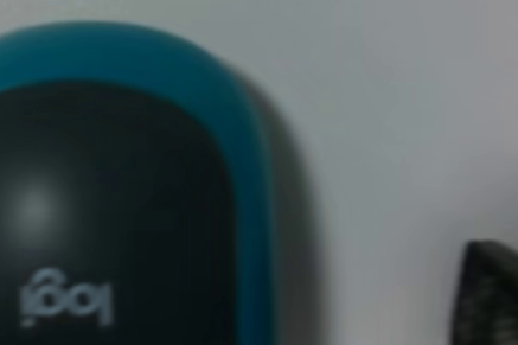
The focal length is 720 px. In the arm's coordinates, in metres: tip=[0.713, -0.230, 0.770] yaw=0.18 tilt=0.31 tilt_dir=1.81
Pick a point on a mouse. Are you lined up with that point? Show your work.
Mouse: pixel (83, 223)
Going straight down, the gripper lands at: (189, 295)
Offset right in the image ≈ -0.014 m
Offset up in the image ≈ 0.019 m
Image right, in the arm's axes = (cos(yaw), sin(yaw)) = (cos(0.18), sin(0.18)) = (0.984, 0.179)
Image up, in the arm's axes = (-sin(yaw), cos(yaw)) = (-0.179, 0.984)
Move = offset right × image right + offset up × image up = -0.014 × (0.984, 0.179) + 0.019 × (-0.179, 0.984) = (-0.017, 0.016) m
Target = tip + move = (0.713, -0.230) + (-0.017, 0.016) = (0.696, -0.214) m
Length of the move = √((-0.017)² + 0.016²) = 0.023 m
Lined up (within 0.02 m)? 0.023 ≥ 0.02, so no
